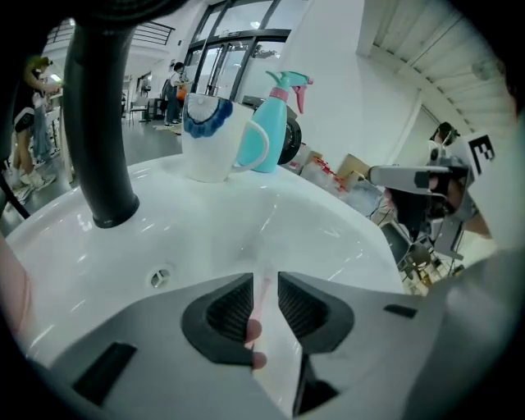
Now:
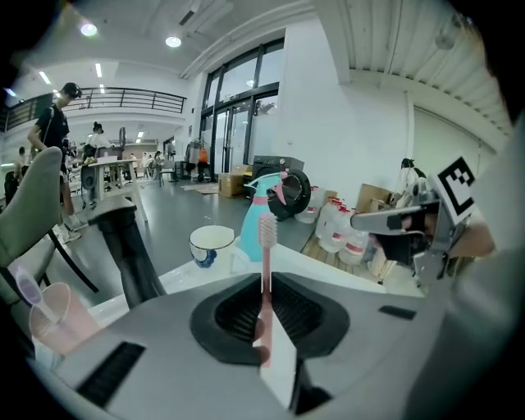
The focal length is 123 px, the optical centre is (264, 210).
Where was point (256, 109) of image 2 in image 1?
[254, 52]
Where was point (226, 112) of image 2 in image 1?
[219, 48]
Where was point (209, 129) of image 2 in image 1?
[195, 64]
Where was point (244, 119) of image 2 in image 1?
[239, 60]
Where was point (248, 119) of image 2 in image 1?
[244, 60]
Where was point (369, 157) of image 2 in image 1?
[362, 131]
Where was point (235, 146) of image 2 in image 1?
[221, 85]
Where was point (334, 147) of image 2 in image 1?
[331, 110]
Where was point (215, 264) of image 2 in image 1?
[222, 132]
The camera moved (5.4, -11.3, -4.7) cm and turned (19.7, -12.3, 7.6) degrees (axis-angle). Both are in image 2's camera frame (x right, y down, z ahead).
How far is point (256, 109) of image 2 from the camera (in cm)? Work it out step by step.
Same point in image 1: (254, 52)
Lens distortion: too large to triangulate
Depth by eye ≈ 261.2 cm
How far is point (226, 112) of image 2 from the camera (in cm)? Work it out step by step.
Same point in image 1: (219, 48)
Lens distortion: too large to triangulate
Depth by eye ≈ 303.1 cm
